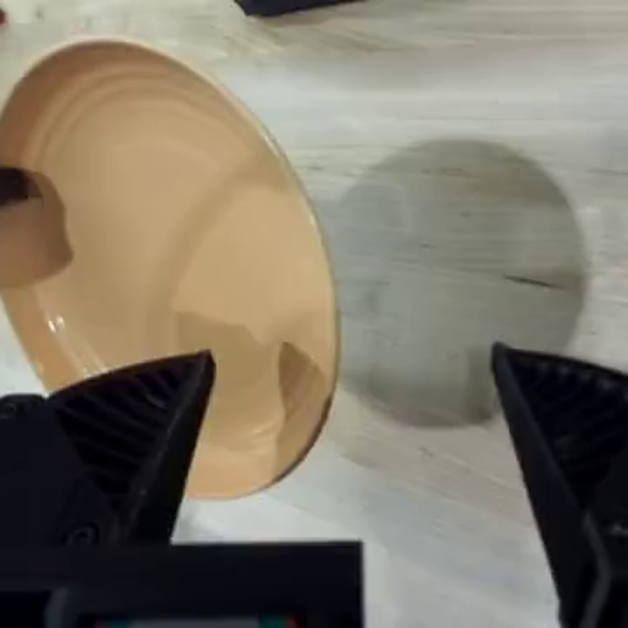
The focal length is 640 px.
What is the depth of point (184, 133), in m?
0.22
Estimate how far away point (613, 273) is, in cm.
34.2
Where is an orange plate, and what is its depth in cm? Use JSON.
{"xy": [157, 262], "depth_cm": 25.3}
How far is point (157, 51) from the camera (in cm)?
19.7
